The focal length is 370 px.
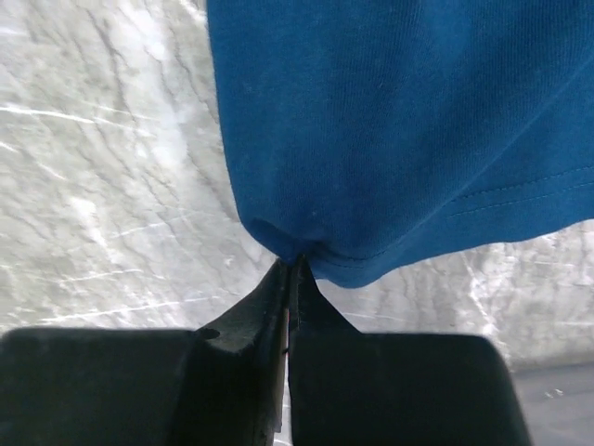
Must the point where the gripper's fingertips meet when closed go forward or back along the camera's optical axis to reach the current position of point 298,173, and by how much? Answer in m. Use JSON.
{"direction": "back", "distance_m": 0.027}

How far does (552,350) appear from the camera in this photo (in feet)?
0.619

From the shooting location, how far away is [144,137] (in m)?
0.119

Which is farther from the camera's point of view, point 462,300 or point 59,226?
point 462,300

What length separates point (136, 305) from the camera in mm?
167

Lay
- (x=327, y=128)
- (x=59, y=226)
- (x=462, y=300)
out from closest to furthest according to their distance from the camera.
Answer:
(x=327, y=128)
(x=59, y=226)
(x=462, y=300)

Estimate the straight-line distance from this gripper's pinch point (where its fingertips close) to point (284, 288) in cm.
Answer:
4.1

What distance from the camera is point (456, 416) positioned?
0.029 metres

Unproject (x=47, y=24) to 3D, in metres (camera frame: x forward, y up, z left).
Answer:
(0.099, 0.054, 0.070)

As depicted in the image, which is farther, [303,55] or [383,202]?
[383,202]

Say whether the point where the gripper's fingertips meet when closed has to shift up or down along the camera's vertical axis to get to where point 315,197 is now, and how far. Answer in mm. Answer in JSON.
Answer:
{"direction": "up", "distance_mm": 27}

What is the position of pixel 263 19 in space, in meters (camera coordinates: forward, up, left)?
(0.097, 0.054, 0.011)

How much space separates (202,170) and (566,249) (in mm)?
147

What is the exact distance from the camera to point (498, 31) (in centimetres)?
9.6

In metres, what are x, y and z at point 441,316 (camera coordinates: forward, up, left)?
(0.172, -0.045, -0.065)

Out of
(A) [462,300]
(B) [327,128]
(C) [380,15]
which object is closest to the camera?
(C) [380,15]

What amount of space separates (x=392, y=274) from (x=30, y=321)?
0.172 m

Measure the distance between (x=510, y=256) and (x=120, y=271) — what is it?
164 mm

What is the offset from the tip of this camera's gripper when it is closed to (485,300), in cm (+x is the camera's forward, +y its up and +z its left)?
(1.6, -1.8, -8.8)

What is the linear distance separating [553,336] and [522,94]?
13.9 centimetres

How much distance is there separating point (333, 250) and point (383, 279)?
0.031m

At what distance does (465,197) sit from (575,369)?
0.145 metres

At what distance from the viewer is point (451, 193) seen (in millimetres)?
124

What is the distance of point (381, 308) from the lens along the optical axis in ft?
0.552

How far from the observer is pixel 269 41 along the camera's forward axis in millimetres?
100

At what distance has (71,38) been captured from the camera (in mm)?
101
